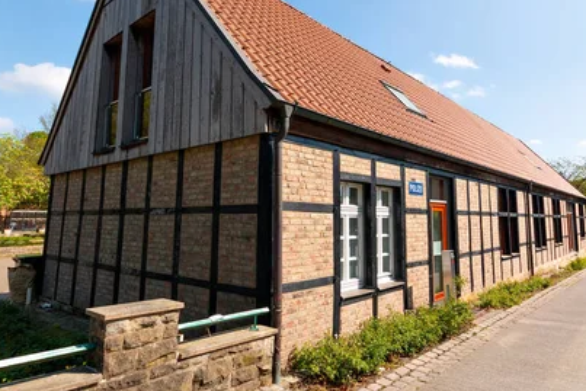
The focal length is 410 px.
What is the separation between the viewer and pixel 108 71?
8.95m

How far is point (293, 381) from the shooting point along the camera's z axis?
4.83 metres

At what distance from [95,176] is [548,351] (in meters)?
8.89

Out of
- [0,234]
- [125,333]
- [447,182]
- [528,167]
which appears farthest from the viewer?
[0,234]

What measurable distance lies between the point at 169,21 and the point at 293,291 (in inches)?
192

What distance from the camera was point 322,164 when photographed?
559 centimetres

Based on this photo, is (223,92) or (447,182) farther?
(447,182)

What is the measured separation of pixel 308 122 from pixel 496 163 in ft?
27.9

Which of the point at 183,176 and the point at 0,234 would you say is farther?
the point at 0,234

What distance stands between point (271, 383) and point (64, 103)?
345 inches

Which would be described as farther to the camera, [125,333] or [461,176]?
[461,176]

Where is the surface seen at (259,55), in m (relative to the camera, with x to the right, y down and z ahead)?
(-0.47, -2.03, 5.81)

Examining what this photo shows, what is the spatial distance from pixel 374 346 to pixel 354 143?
2.84 m

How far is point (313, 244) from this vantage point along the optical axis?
17.6 ft

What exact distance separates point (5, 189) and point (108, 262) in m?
34.2

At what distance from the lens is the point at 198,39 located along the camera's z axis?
239 inches

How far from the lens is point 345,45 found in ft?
36.8

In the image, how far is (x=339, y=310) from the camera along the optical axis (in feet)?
18.7

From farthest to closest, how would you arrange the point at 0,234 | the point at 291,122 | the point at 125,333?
the point at 0,234, the point at 291,122, the point at 125,333

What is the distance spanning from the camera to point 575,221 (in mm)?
20507

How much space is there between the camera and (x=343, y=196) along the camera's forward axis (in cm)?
615

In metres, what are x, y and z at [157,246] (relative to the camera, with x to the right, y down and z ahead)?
(-2.08, 0.77, 6.72)

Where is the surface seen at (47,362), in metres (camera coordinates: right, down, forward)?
(-3.25, 2.20, 6.03)
